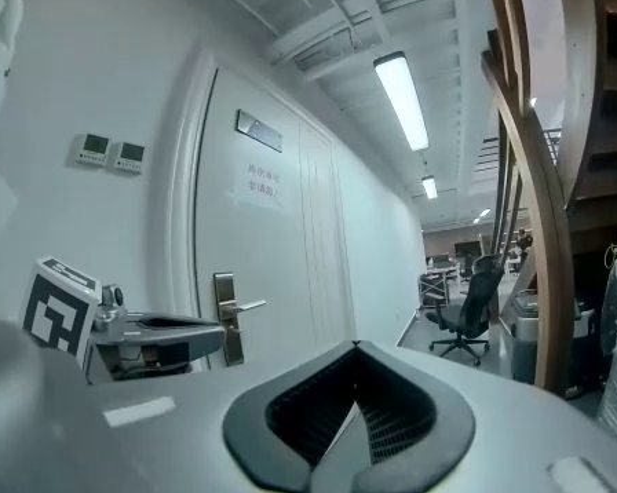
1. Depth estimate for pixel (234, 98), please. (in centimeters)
78.6
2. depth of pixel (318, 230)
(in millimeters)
1147
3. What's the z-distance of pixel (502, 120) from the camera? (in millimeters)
777
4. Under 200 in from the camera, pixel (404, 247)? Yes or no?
yes
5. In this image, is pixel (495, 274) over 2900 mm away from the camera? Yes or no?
no
